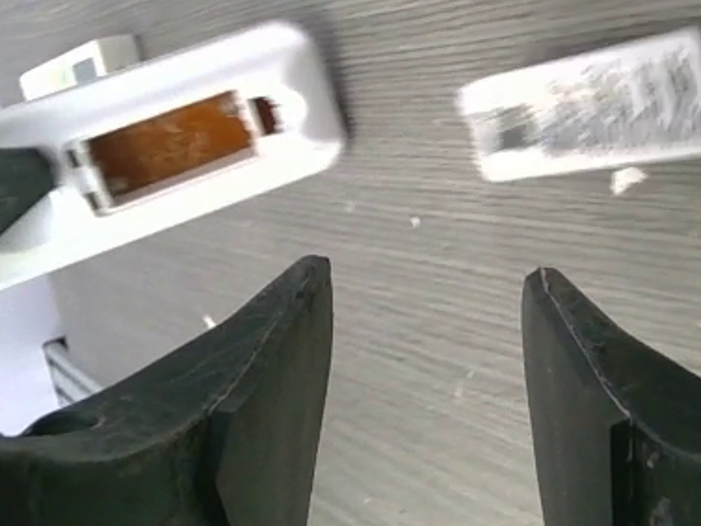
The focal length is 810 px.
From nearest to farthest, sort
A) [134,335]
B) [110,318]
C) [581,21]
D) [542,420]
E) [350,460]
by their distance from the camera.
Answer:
[542,420]
[581,21]
[350,460]
[134,335]
[110,318]

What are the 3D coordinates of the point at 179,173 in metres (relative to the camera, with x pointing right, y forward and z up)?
(-0.050, 0.245, 0.027)

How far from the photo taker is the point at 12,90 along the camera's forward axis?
59.7 centimetres

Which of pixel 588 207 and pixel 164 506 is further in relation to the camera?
pixel 588 207

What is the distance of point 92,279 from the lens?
1.881ft

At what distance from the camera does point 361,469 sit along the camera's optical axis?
1.087 ft

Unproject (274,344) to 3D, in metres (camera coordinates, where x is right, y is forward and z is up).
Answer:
(-0.009, 0.105, -0.010)

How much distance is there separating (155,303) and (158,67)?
10.27 inches

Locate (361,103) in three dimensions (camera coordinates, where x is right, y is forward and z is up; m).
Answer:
(0.004, 0.251, 0.050)

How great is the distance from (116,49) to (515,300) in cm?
24.4

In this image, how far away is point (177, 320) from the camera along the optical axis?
456mm

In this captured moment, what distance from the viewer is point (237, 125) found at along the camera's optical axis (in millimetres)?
245

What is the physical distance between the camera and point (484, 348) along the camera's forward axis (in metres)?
0.239

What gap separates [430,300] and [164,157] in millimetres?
91

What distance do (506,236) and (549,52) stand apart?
0.054 m

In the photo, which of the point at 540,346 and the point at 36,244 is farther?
the point at 36,244

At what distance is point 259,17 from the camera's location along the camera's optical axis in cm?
28.4

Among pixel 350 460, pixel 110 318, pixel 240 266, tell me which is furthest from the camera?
pixel 110 318

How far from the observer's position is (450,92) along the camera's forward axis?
0.214 m

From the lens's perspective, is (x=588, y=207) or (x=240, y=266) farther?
(x=240, y=266)

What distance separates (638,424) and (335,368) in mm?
251

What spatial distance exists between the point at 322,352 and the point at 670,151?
80mm

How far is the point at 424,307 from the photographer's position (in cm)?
25.7
